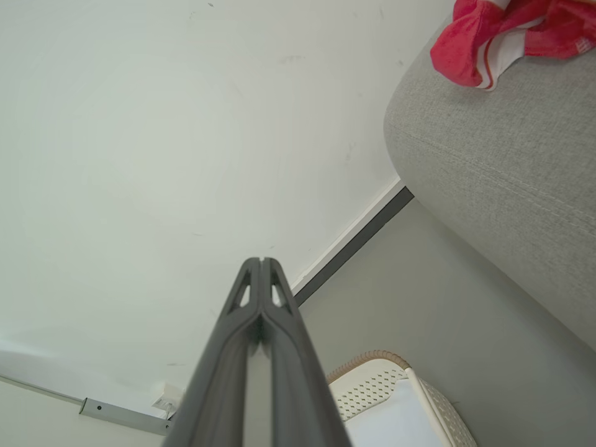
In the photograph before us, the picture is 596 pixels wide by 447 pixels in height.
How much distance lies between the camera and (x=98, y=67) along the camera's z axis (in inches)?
20.69

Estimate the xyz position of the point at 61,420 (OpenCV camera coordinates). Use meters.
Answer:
(-0.638, 0.532, 0.696)

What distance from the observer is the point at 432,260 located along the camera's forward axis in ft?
2.11

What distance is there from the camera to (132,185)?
633 millimetres

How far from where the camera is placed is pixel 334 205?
29.38 inches

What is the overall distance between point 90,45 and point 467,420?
86.4 centimetres

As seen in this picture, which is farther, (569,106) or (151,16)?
(151,16)

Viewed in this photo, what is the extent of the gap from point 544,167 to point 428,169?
133 mm

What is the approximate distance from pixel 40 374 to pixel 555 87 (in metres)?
1.32

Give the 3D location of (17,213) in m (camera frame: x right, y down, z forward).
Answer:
(-0.632, -0.027, 0.611)

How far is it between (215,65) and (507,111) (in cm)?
48.6

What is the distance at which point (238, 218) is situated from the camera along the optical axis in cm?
71.7

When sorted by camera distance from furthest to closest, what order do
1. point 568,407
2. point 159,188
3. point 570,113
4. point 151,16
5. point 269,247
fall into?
point 269,247 → point 159,188 → point 151,16 → point 568,407 → point 570,113

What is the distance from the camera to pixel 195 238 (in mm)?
720

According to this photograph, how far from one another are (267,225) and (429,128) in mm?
471

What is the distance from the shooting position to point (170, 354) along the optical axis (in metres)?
0.89

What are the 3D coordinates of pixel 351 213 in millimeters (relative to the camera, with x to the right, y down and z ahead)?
(129, -24, 766)

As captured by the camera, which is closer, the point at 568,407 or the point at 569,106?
the point at 569,106

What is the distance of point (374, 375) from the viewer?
0.47m

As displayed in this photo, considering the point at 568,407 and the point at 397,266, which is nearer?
the point at 568,407

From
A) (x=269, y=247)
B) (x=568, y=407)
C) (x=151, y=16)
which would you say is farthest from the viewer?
(x=269, y=247)

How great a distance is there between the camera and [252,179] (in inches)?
26.65

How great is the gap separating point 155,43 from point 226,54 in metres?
0.12
